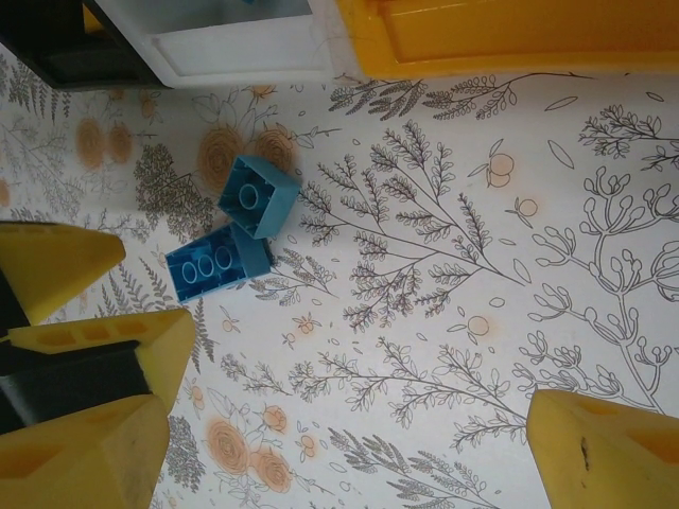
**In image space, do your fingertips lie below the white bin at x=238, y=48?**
yes

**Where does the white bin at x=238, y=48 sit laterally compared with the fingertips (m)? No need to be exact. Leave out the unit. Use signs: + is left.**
0.05

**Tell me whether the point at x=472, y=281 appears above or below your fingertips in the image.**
above

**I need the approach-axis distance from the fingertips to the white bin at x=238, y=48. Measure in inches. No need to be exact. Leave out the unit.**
5

